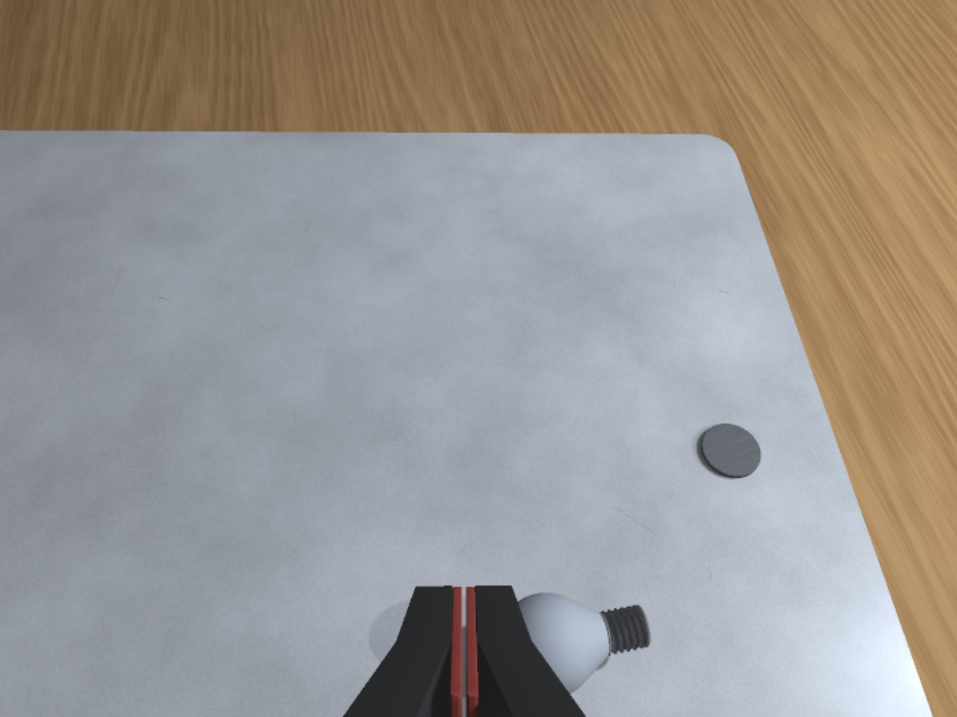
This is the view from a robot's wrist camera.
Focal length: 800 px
- From the wrist cam's point of view, where is the bulb relative to the gripper's aim, horizontally and vertically? Tell me briefly.
- Move 31 millimetres to the right and 33 millimetres down.
- From the wrist cam's point of view, where is the point at 267,94 relative to the gripper's aim, horizontally and vertically? Tell me briefly.
- Move 88 millimetres to the left and 129 millimetres up.
- From the wrist cam's point of view, where is the point at 787,291 relative to the gripper's aim, horizontally and vertically? Tell me briefly.
- Move 127 millimetres to the right and 46 millimetres up.
